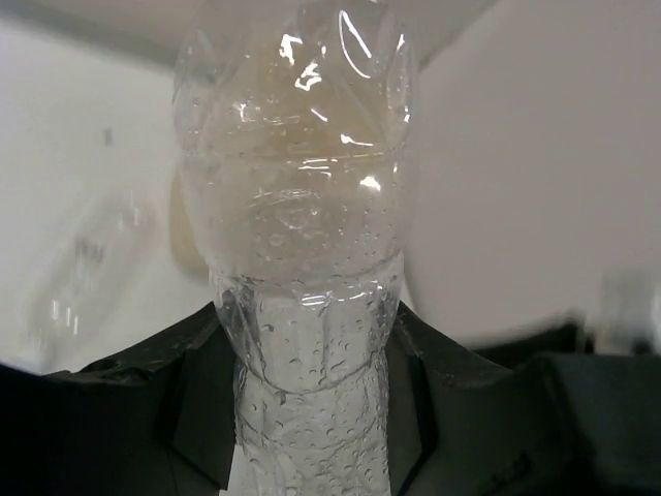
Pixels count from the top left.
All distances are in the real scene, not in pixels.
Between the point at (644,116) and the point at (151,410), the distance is 70 cm.
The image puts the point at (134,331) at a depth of 47 cm.
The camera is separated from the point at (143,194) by 54 cm.
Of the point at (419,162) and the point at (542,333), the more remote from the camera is the point at (419,162).
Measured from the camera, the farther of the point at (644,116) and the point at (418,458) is the point at (644,116).
